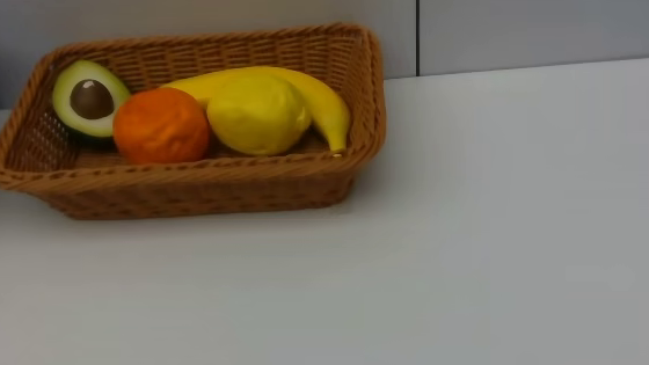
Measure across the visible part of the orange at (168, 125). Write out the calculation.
True size ≈ 7.3 cm
Endpoints: (114, 125), (209, 125)
Apparent size = 209 - 114 = 95 px
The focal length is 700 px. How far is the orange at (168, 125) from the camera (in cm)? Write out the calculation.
Depth = focal length * true size / apparent size = 700 * 7.3 / 95 = 53.8 cm
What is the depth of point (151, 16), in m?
0.624
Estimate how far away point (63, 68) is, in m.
0.611
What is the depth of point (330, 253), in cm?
52.3
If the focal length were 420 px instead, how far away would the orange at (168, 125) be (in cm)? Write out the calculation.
Depth = focal length * true size / apparent size = 420 * 7.3 / 95 = 32.3 cm
